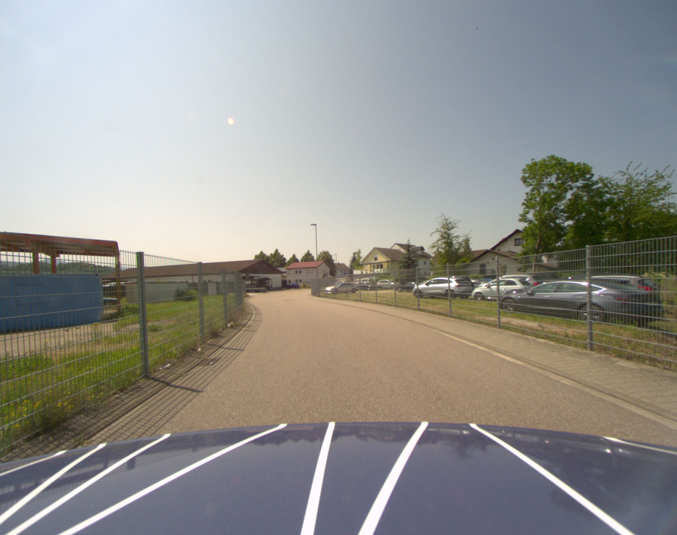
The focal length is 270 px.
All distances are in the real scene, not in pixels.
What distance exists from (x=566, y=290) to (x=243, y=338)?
8.10 metres

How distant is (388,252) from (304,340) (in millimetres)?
61631

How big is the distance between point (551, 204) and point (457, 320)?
35618 mm

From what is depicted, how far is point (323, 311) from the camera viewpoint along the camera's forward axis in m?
15.3

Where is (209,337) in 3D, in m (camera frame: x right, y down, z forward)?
(-3.63, 1.96, 7.49)

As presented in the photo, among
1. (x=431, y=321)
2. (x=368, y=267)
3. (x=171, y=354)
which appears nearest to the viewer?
(x=171, y=354)

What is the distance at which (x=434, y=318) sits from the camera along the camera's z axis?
11028mm

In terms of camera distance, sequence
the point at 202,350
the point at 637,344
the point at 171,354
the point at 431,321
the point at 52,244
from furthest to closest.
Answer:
the point at 52,244, the point at 431,321, the point at 637,344, the point at 202,350, the point at 171,354

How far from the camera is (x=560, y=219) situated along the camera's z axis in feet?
113

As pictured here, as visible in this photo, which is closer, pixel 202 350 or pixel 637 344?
pixel 202 350

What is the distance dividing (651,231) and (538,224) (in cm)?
1036

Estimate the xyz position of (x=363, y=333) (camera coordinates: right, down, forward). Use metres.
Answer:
(0.75, 2.11, 8.58)

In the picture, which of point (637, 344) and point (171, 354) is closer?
point (171, 354)

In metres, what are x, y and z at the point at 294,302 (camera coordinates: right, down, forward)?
(-3.91, 3.03, 23.54)

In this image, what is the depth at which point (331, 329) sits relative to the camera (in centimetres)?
946

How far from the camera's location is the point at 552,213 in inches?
1376

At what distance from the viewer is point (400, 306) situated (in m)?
16.7

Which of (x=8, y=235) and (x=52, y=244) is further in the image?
(x=52, y=244)

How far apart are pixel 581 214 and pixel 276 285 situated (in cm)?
5536

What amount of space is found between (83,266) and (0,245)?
20.8 m

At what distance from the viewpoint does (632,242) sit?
30594mm

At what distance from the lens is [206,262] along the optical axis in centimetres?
6554

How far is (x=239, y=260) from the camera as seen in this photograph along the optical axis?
62268 mm
